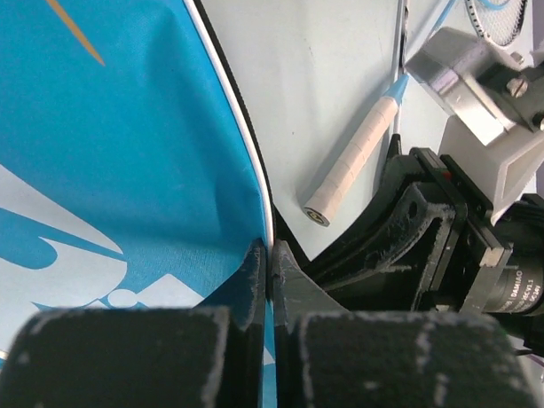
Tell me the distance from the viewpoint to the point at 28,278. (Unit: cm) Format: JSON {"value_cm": 21.2}
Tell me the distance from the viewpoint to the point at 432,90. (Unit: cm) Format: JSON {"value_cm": 13.3}
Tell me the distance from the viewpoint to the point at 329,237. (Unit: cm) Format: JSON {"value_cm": 36.6}
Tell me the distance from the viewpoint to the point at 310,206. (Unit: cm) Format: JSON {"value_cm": 33.1}
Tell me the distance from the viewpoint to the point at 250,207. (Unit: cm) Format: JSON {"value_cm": 15.4}
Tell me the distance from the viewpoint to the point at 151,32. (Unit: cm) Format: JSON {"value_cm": 17.1}
